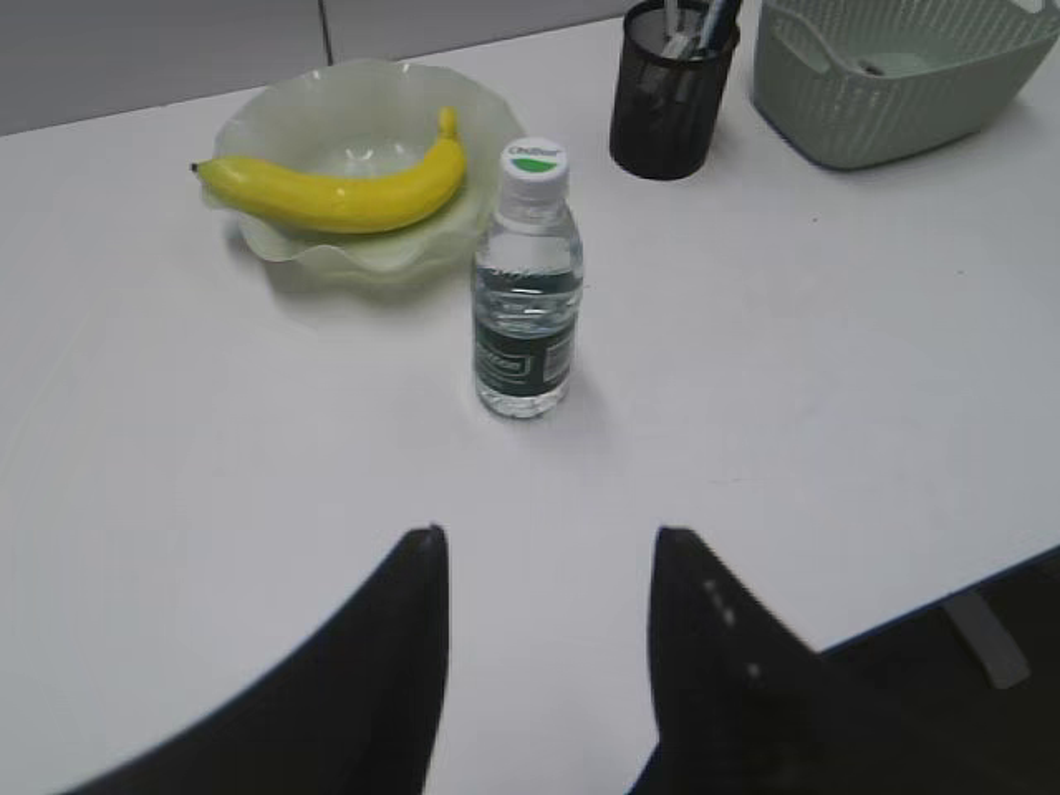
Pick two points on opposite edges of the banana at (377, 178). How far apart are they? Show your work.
Physical span ≈ 15.9 cm
Opposite edges: (237, 209), (465, 159)
Apparent span = √((465 − 237)² + (209 − 159)²) = 233 px
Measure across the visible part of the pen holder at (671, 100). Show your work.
Physical span ≈ 7.5 cm
Opposite edges: (617, 79), (718, 107)
Apparent span = √((718 − 617)² + (107 − 79)²) = 105 px
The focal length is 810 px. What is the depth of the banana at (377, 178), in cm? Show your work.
Distance from the camera = focal length × physical span ÷ apparent span = 810 × 15.9 ÷ 233 = 55.3 cm
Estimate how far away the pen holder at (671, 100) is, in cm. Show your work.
Distance from the camera = focal length × physical span ÷ apparent span = 810 × 7.5 ÷ 105 = 57.9 cm
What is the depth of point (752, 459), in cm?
46.9
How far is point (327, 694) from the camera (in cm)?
7.6
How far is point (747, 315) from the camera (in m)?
0.54
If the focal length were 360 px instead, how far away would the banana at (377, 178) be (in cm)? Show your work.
Distance from the camera = focal length × physical span ÷ apparent span = 360 × 15.9 ÷ 233 = 24.6 cm
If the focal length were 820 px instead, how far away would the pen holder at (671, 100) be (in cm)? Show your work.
Distance from the camera = focal length × physical span ÷ apparent span = 820 × 7.5 ÷ 105 = 58.6 cm
